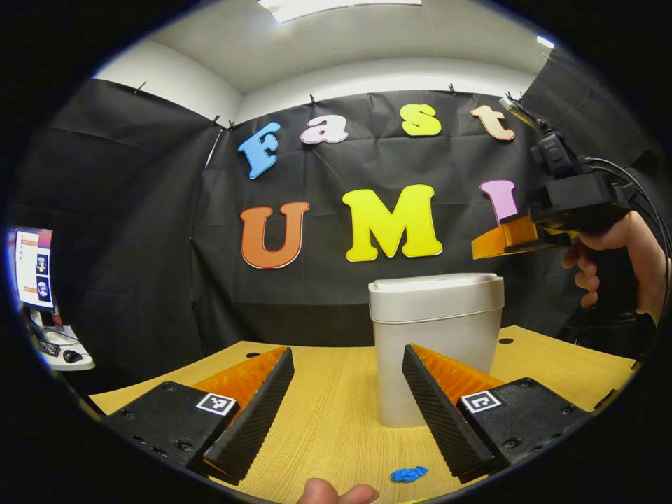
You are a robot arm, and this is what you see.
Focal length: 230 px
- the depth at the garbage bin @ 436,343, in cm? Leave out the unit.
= 22.3
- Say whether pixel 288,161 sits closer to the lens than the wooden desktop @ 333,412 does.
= Nope.
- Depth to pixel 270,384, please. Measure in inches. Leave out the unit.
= 3.7
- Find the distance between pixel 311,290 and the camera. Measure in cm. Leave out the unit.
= 76.3
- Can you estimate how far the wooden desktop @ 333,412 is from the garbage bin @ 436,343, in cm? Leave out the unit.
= 25.6
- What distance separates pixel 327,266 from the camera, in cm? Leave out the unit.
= 76.3
